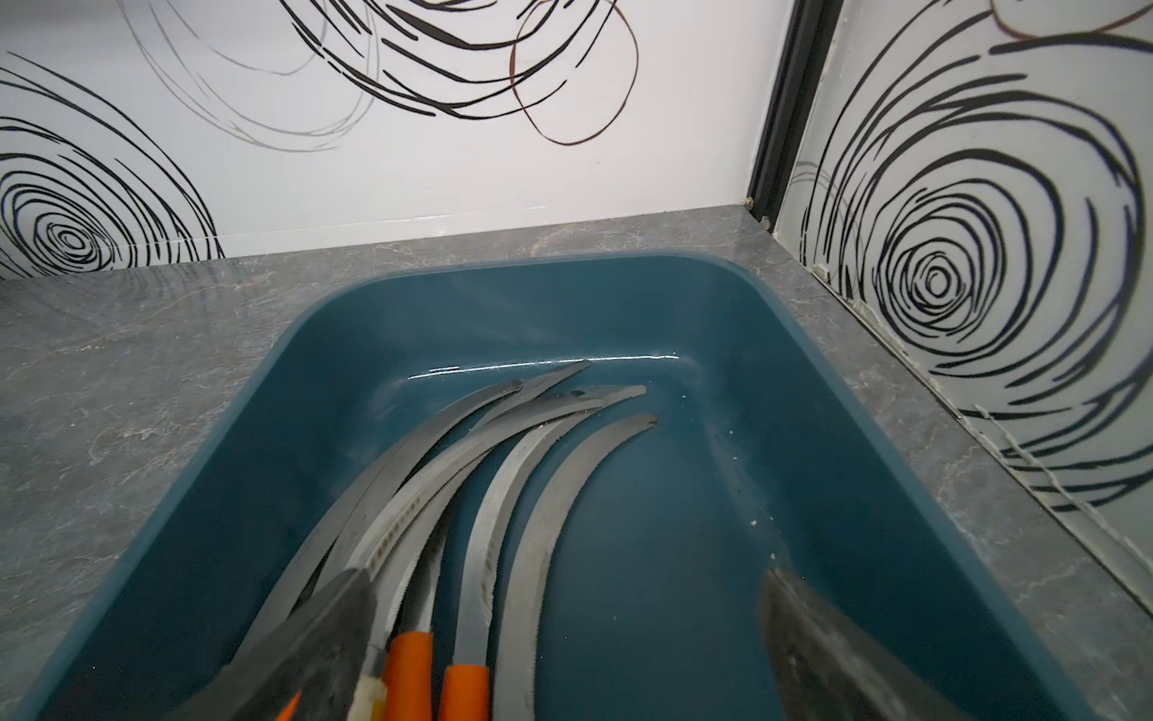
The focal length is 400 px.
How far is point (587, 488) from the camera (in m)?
0.206
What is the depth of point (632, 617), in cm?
16.5
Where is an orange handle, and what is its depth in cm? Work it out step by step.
Pixel: (466, 679)
Endpoints: (442, 693), (489, 693)
Size in the image = 489 − 442 = 47 px
Actual size ≈ 1.6 cm
Depth = focal length × actual size ÷ size in the image = 400 × 1.6 ÷ 47 = 13.6 cm
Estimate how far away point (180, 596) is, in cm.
13.0
